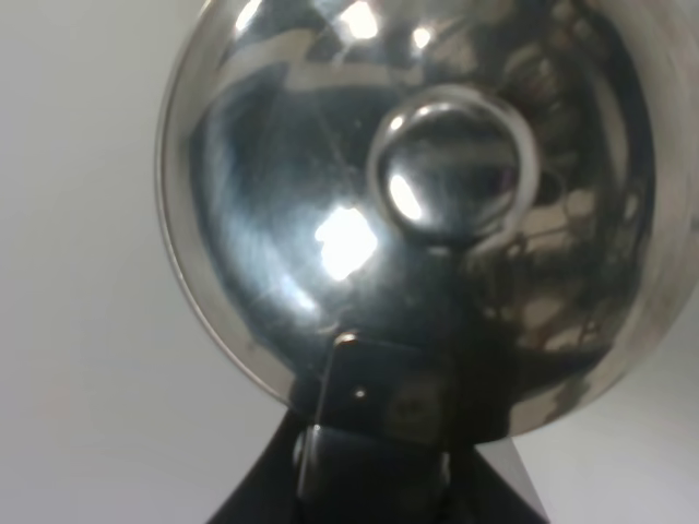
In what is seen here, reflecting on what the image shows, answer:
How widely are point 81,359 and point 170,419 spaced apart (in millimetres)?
46

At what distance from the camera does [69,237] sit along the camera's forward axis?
0.275 m

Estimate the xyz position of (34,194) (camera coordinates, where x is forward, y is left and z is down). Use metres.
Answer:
(0.279, 0.134, -0.030)

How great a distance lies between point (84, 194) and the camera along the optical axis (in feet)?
0.902

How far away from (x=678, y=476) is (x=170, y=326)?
0.186m

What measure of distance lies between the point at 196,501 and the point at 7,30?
0.700 feet

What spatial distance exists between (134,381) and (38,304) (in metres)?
0.053

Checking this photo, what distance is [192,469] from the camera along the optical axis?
0.839 ft

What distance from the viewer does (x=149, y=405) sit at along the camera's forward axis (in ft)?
0.860

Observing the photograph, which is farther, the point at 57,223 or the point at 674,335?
the point at 57,223

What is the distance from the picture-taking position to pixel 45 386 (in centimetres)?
27.1

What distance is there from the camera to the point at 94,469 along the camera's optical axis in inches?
10.39

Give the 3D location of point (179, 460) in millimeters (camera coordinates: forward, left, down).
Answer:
(257, 68, 75)

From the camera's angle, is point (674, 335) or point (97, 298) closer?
point (674, 335)

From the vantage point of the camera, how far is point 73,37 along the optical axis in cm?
28.2

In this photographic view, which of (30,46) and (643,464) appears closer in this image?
(643,464)

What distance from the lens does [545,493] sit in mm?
253

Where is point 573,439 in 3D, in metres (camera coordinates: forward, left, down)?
(0.231, -0.076, 0.060)

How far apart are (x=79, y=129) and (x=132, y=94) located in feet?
0.089

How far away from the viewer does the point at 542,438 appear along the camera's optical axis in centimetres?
24.4

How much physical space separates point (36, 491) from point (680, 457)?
237mm
